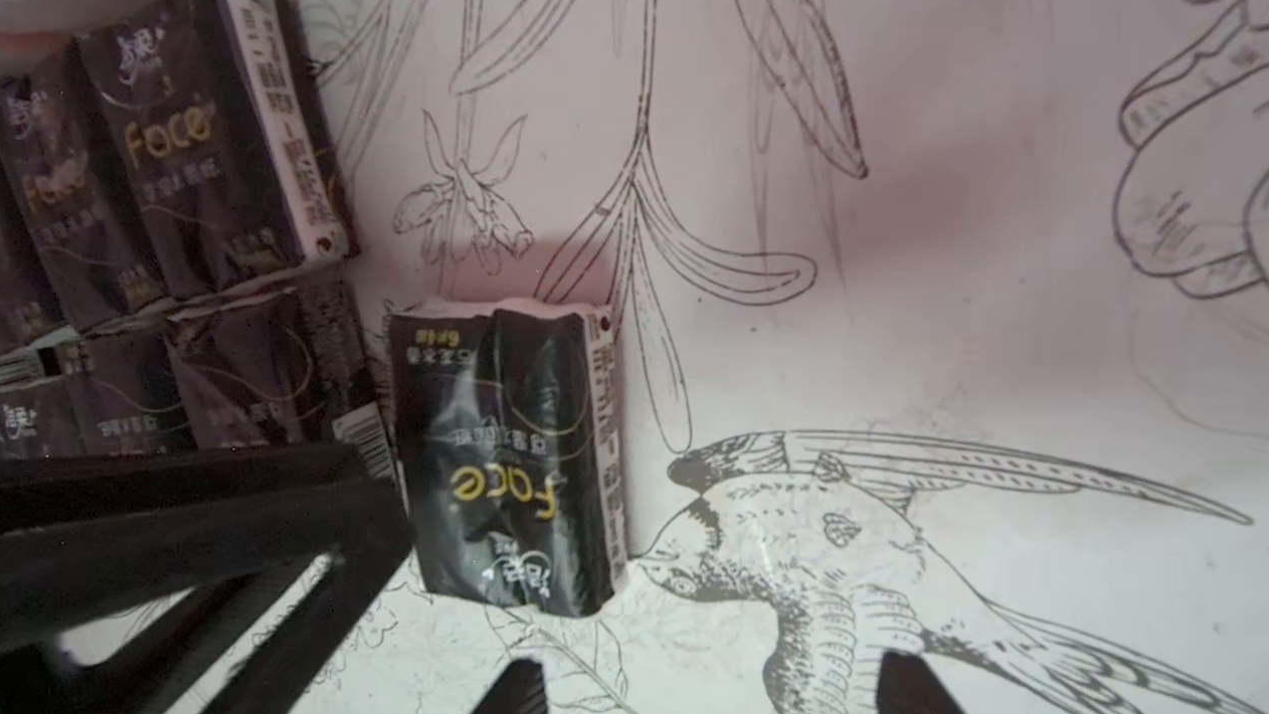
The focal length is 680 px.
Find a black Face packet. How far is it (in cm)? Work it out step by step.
Pixel: (189, 70)
Edges: (123, 161), (300, 108)
Apparent size = sqrt((300 - 123)**2 + (161 - 108)**2) = 185 px
Physical size ~ 4.5 cm
Distance from the camera = focal length * physical size / apparent size = 680 * 4.5 / 185 = 16.5 cm
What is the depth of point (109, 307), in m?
0.183
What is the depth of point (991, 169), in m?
0.121
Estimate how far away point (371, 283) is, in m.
0.178
